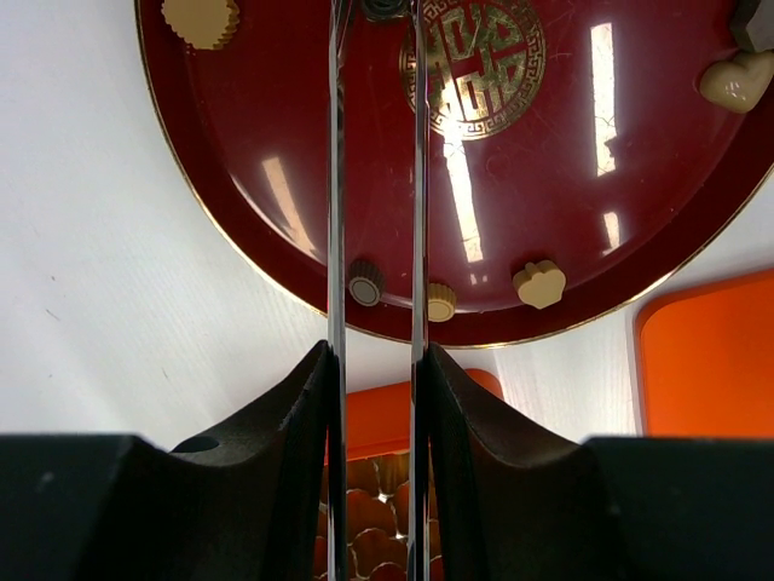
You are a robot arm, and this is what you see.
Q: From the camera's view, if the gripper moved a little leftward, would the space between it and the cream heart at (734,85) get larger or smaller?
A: larger
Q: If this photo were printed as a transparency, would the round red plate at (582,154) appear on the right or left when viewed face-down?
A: left
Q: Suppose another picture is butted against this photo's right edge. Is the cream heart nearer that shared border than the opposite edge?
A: yes
